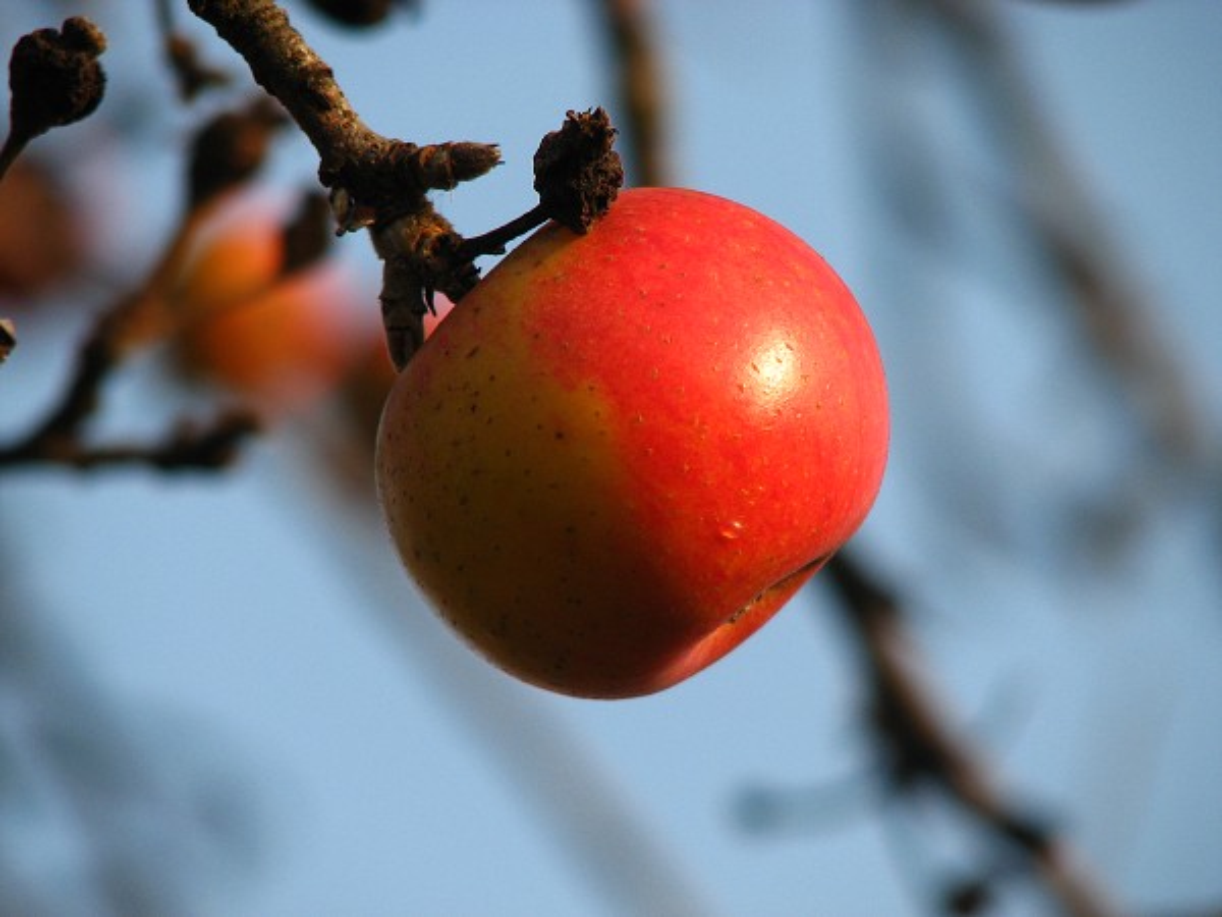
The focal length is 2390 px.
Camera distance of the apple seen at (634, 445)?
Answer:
Approx. 11.1 in
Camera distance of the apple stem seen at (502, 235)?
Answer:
Approx. 11.4 in
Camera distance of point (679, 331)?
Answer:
Approx. 11.1 in
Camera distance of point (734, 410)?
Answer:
Approx. 11.1 in
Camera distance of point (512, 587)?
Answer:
Approx. 11.2 in
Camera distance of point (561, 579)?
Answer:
Approx. 11.2 in
